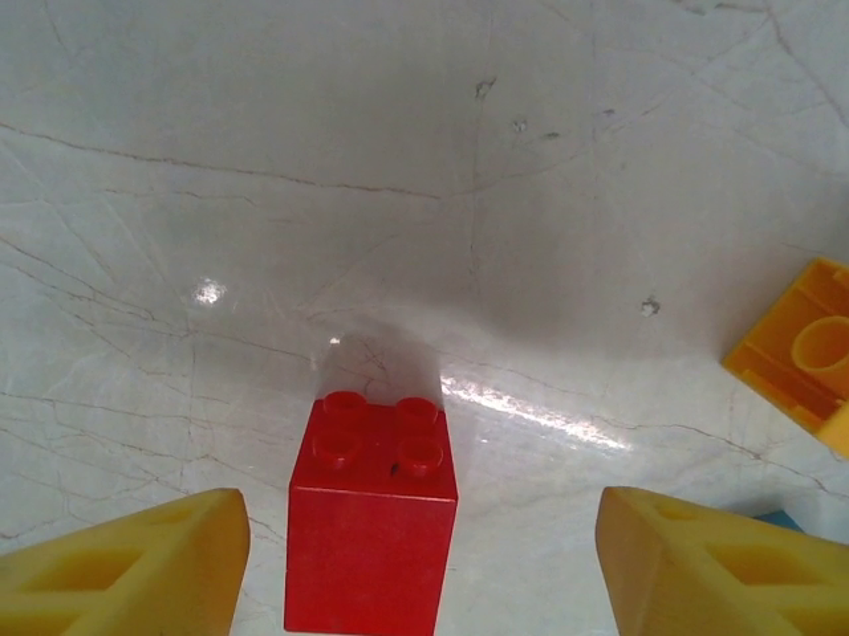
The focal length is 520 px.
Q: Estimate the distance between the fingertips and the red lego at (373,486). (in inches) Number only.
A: 0.4
